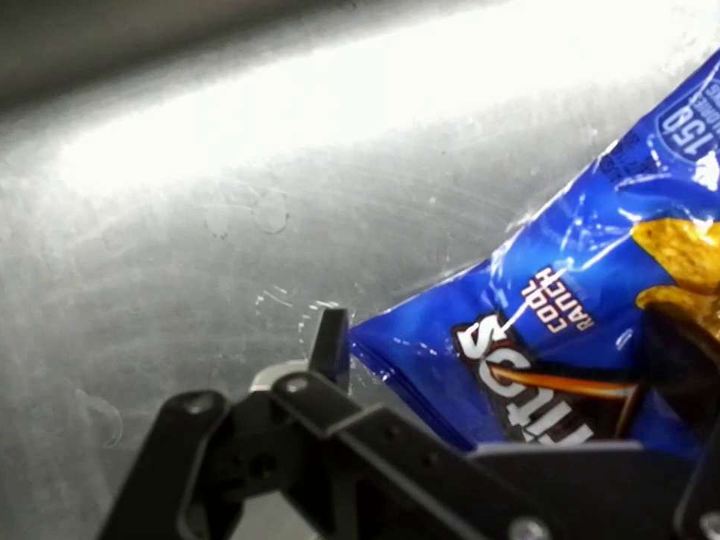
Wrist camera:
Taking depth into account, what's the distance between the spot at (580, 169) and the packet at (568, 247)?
44 mm
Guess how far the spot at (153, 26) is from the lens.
213 mm
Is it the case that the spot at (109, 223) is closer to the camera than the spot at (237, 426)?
No
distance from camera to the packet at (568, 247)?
156 mm
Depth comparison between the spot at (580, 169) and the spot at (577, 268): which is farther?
The spot at (580, 169)
